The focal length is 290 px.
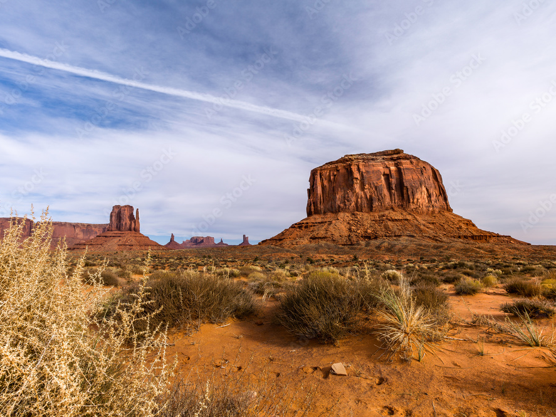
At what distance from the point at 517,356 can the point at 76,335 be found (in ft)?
16.6

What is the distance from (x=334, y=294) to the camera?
207 inches

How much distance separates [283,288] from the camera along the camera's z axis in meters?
9.10

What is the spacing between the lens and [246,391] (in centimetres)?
269

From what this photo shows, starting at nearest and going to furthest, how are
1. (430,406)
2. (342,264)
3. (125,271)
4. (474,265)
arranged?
(430,406) < (125,271) < (474,265) < (342,264)

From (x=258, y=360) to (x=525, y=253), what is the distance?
42.9 metres

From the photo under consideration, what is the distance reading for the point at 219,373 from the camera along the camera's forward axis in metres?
3.84

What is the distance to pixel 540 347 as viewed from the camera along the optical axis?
13.2 feet

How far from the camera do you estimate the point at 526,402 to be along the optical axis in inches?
114

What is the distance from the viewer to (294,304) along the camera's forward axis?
5398 mm

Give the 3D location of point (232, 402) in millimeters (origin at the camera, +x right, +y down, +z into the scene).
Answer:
(-399, 1690, 2488)

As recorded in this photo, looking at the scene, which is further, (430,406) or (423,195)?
(423,195)

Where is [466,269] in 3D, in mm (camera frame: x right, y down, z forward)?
(10280, 3367, 15641)

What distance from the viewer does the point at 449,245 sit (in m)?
39.2

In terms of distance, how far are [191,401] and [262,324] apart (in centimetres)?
377

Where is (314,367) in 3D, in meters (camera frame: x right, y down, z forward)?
(0.51, 2.21, 3.98)

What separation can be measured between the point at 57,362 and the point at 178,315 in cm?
445

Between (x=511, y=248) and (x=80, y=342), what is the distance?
5091cm

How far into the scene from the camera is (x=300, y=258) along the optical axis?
31443 mm

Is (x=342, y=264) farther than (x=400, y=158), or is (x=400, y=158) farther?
(x=400, y=158)

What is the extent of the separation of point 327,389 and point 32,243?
3.47 metres

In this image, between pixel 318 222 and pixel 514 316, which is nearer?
pixel 514 316

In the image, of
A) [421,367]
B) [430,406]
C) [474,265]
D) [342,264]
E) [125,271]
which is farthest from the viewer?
[342,264]
